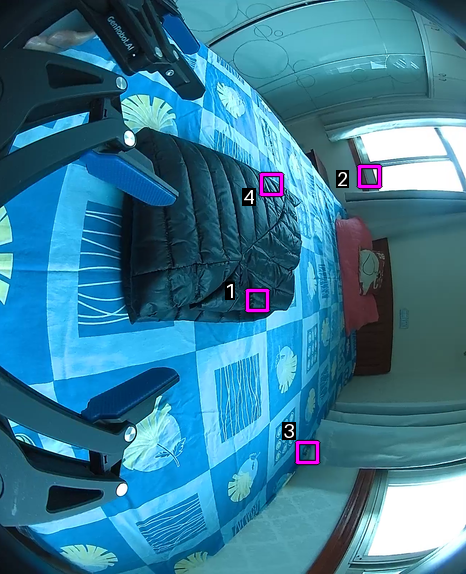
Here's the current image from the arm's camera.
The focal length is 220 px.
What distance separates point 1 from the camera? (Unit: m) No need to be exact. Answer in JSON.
{"estimate_m": 0.33}
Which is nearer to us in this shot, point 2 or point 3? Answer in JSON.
{"estimate": "point 3"}
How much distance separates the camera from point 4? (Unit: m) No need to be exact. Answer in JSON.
{"estimate_m": 0.41}
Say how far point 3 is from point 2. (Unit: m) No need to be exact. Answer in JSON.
{"estimate_m": 2.32}
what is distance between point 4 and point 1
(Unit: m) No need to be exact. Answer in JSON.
{"estimate_m": 0.25}
